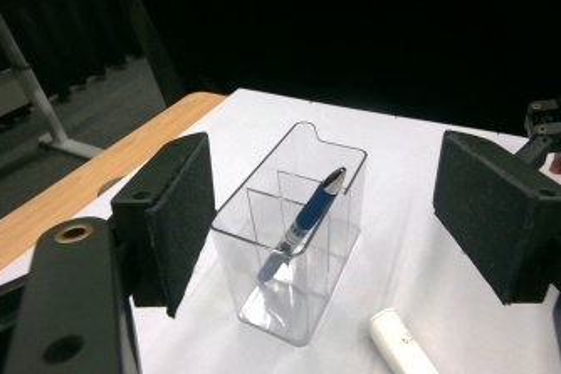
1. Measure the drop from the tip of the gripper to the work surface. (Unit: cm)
18.6 centimeters
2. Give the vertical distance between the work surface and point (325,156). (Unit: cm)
7.8 centimeters
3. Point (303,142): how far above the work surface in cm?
8.8 centimeters
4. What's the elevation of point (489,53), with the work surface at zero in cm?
2.9 centimeters
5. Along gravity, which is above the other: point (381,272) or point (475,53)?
point (475,53)
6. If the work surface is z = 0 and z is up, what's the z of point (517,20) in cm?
8.3 centimeters
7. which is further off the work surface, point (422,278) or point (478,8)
point (478,8)
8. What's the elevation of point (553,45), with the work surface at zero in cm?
5.5 centimeters
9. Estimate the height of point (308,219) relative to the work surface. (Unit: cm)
10.2 centimeters
